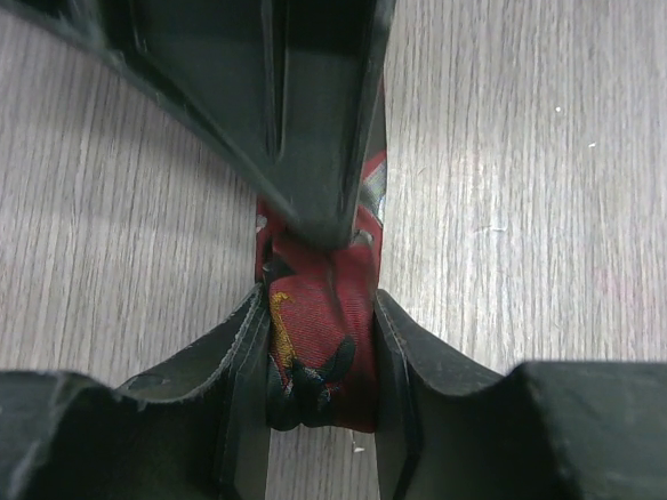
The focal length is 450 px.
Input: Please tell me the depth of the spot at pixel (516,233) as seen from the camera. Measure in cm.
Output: 16.2 cm
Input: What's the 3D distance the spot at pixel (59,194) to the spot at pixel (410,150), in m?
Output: 0.128 m
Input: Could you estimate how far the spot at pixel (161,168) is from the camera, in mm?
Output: 161 mm
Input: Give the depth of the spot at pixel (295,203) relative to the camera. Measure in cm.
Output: 12.1 cm
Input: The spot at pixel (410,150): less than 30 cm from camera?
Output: yes
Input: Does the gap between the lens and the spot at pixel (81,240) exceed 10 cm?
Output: yes
